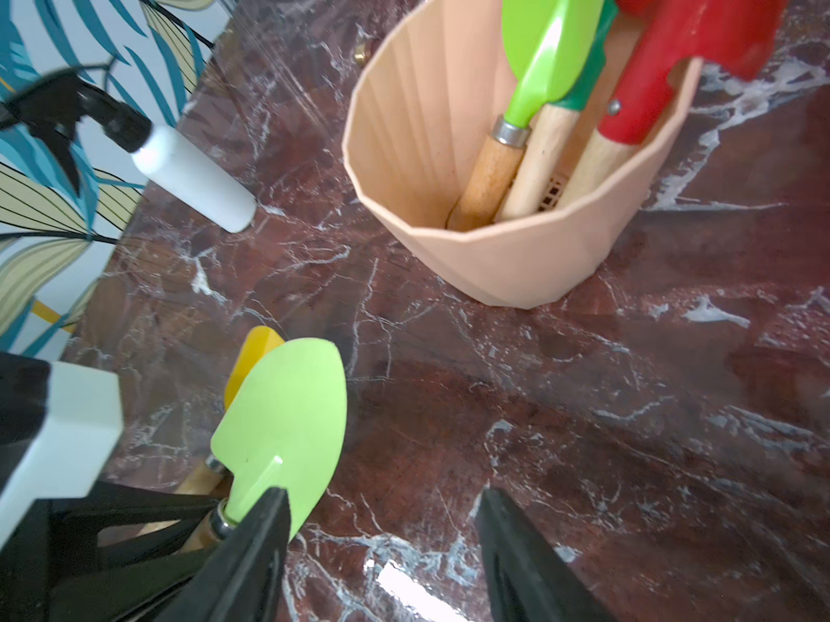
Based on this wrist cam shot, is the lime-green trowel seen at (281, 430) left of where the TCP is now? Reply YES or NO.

YES

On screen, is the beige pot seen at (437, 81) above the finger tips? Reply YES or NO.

YES

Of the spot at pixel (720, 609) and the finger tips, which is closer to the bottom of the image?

the spot at pixel (720, 609)

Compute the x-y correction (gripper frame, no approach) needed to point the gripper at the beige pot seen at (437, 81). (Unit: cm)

3.0 cm to the right and 10.7 cm up

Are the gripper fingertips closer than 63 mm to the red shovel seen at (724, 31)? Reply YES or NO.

NO

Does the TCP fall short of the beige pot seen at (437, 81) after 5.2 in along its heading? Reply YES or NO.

YES

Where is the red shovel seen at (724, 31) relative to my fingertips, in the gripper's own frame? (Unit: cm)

9.6 cm to the right, 10.9 cm up and 5.9 cm forward

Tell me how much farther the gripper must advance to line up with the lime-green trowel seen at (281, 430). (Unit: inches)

approx. 2.7 in

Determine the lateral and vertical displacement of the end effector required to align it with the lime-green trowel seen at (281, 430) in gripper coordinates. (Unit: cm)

5.1 cm to the left and 4.3 cm down

